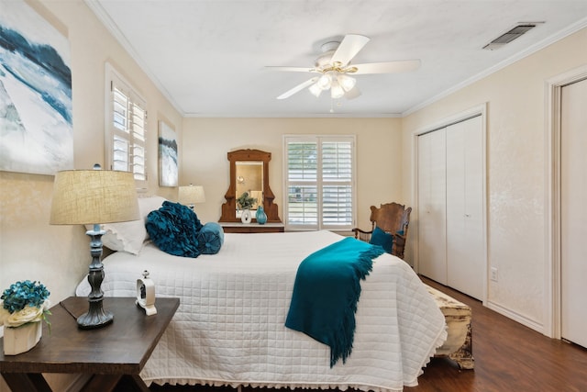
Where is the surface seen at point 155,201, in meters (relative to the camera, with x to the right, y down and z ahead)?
(-1.11, 0.04, 2.33)

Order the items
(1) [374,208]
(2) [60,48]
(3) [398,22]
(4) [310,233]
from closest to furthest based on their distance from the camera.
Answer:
(2) [60,48]
(3) [398,22]
(4) [310,233]
(1) [374,208]

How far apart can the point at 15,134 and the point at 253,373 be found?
1.64 metres

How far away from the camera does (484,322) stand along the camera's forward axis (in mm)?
2631

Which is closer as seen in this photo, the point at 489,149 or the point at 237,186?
the point at 489,149

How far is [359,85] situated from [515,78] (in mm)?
1469

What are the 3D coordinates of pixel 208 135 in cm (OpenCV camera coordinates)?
(-130, -93, 446)

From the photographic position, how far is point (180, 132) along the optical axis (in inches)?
170

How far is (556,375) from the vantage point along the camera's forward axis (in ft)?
6.07

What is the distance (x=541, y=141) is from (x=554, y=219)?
2.15 feet

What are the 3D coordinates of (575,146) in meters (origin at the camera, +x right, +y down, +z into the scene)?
(2.17, -0.38, 2.23)

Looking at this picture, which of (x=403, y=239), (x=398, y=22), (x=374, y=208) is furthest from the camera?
(x=374, y=208)

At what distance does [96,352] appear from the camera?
104cm

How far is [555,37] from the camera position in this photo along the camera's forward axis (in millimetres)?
2293

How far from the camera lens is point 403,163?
15.1 feet

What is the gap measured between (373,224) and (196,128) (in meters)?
3.07

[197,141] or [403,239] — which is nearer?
[403,239]

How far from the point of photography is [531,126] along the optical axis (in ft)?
8.32

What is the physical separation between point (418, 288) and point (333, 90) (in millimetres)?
1717

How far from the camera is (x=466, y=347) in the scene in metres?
1.92

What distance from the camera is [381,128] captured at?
4.61m

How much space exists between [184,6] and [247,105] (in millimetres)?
2098

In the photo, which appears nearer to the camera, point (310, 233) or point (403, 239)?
point (310, 233)
